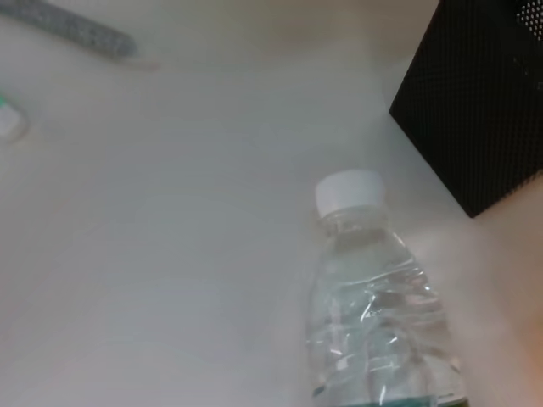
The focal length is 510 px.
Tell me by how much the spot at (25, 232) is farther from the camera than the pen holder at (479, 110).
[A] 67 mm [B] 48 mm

[B]

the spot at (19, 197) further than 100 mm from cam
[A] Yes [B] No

[A]

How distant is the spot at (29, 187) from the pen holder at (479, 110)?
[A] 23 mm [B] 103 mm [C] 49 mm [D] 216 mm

[D]

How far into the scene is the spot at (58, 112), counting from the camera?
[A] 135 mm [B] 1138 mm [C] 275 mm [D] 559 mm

[C]

